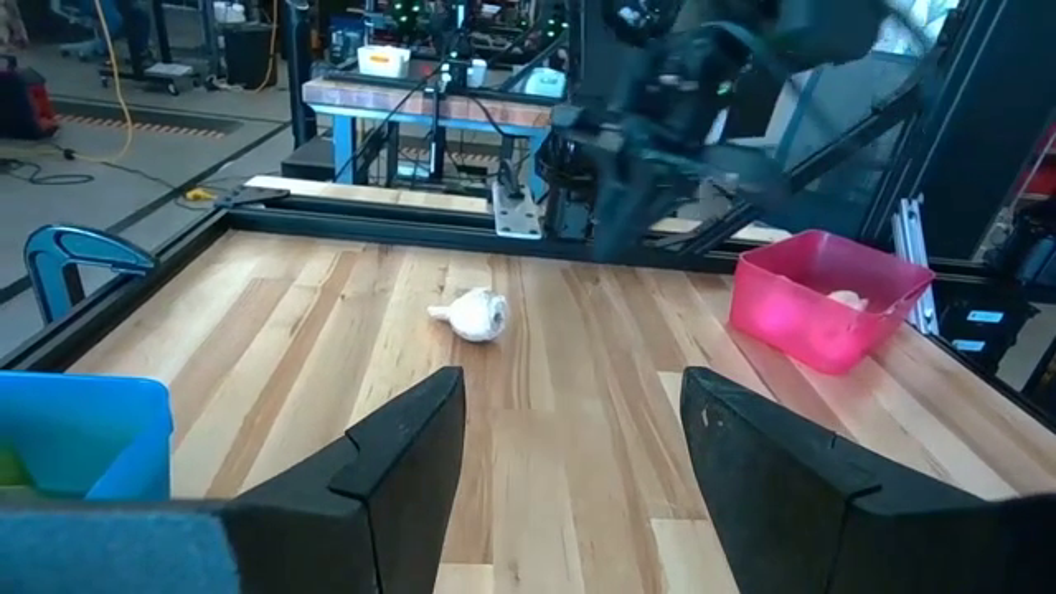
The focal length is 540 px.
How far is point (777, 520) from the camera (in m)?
0.072
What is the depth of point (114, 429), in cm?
25.0
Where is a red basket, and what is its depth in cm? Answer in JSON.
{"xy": [812, 264], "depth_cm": 58.8}
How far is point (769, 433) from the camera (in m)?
0.075
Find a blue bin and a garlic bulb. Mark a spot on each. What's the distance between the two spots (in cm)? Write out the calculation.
Blue bin: pixel (86, 423), depth ≈ 24.8 cm
Garlic bulb: pixel (474, 314), depth ≈ 41.1 cm
Gap in the image plane ≈ 17.2 cm
Depth gap = 41.1 - 24.8 = 16.3 cm
Total distance = √(gap in the image plane² + depth gap²) = √(17.2² + 16.3²) = 23.7 cm
